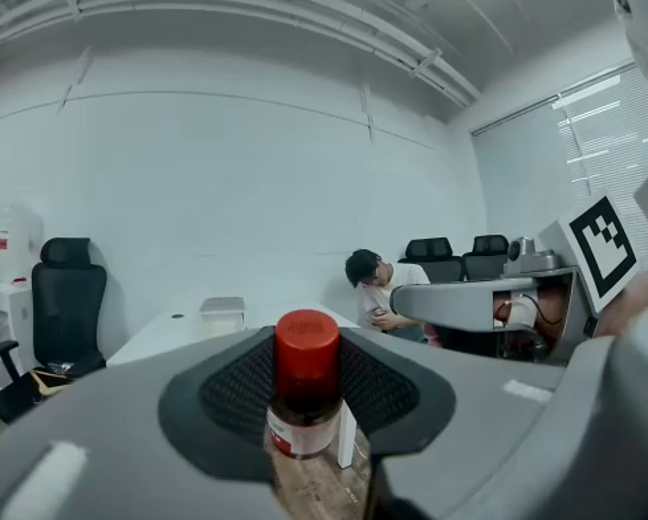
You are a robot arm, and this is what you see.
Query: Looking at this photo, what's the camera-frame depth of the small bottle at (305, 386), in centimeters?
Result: approximately 10.6 centimeters
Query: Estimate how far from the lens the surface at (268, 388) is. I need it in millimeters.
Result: approximately 103 millimeters
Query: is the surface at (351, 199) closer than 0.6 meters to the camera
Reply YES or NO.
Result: NO
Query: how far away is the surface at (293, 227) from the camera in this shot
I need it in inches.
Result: approximately 49.0 inches
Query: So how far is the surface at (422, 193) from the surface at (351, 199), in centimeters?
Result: approximately 88.0 centimeters
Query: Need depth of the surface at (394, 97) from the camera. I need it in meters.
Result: approximately 1.715 meters
